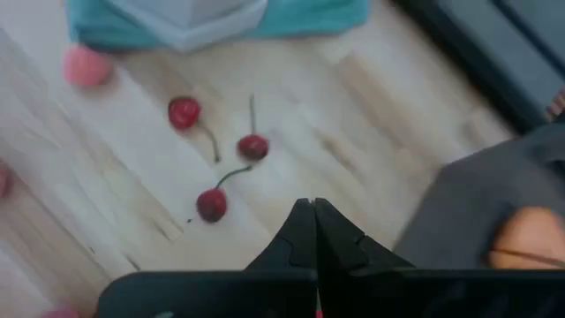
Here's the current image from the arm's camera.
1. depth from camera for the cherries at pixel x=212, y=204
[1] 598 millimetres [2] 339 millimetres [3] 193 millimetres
3
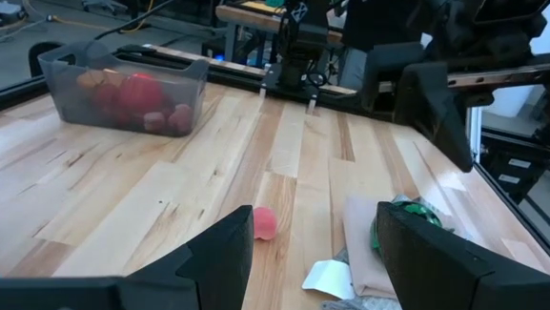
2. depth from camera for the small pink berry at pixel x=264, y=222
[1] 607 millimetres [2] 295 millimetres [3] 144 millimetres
2
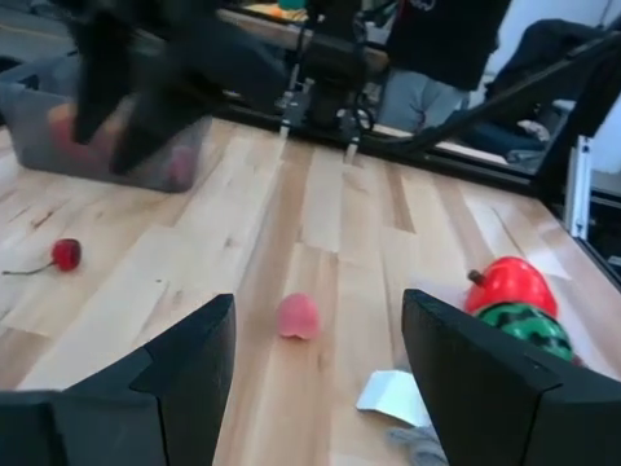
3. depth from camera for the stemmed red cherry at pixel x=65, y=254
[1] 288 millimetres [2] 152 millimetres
1
